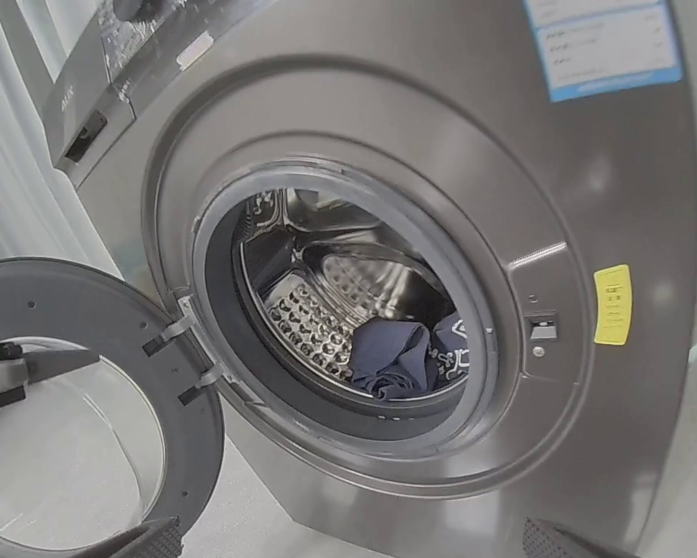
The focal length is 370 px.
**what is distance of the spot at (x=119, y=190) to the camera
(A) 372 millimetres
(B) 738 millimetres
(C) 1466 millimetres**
(A)

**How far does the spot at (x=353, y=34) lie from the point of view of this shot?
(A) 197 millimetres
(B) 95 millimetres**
(A)

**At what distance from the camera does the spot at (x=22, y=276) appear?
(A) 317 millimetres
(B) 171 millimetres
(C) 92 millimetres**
(A)

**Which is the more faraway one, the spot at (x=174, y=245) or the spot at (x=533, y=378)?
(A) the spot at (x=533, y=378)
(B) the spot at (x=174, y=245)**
(B)

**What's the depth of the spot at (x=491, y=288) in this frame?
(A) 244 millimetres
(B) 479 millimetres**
(A)

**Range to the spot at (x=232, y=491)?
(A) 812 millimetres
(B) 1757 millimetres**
(A)

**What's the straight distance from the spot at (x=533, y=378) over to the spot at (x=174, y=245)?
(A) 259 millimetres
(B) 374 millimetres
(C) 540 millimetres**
(B)

